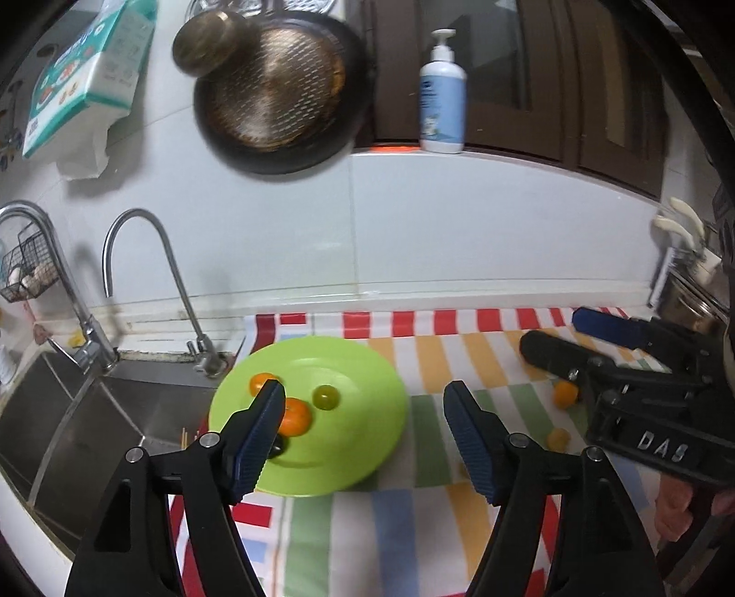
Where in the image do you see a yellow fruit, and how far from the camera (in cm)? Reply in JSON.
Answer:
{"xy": [558, 439], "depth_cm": 21.9}

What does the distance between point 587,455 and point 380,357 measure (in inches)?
11.29

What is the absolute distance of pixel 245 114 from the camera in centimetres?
23.6

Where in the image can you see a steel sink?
[92, 413]

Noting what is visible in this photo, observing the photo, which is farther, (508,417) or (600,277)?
(600,277)

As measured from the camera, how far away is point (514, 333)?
0.396 m

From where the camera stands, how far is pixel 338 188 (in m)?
0.334

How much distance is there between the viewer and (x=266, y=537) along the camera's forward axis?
0.176 meters

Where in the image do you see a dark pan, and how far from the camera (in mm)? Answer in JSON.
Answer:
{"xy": [280, 87], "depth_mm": 221}

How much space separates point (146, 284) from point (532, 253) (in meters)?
0.662

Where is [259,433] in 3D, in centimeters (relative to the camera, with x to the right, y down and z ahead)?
(-3.5, 4.1, 8.5)

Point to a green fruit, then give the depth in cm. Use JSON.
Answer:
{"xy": [325, 396], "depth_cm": 28.8}

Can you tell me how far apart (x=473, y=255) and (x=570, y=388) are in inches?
9.22

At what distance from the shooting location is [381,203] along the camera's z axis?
1.140 ft

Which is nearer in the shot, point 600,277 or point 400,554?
point 400,554

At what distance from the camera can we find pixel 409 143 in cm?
35.6

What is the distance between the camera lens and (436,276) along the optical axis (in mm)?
411

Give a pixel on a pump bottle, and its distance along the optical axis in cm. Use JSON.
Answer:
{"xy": [441, 96], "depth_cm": 26.9}

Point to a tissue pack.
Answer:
[87,73]

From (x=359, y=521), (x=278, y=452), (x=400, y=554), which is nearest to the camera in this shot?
(x=400, y=554)

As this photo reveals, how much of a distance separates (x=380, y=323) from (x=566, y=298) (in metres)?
0.346

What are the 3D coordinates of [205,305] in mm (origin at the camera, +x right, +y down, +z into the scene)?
(-264, -12, 416)

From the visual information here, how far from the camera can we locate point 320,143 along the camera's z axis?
0.273 meters
